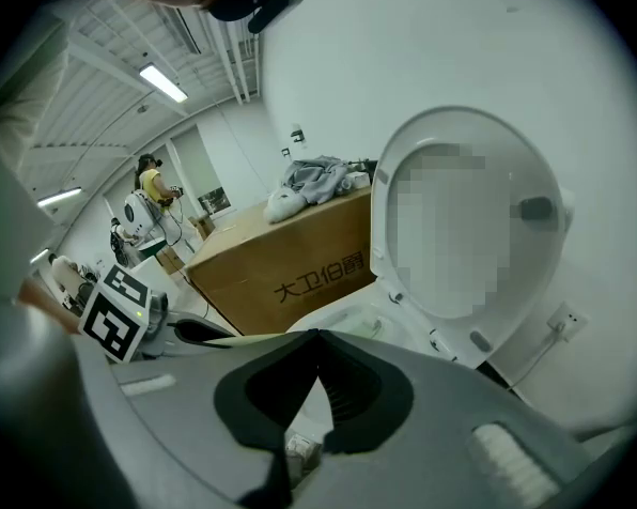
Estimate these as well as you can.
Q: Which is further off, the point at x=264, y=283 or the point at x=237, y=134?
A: The point at x=237, y=134, it's more distant.
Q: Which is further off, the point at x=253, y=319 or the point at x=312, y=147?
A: The point at x=312, y=147, it's more distant.
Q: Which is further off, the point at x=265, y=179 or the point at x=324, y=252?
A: The point at x=265, y=179, it's more distant.
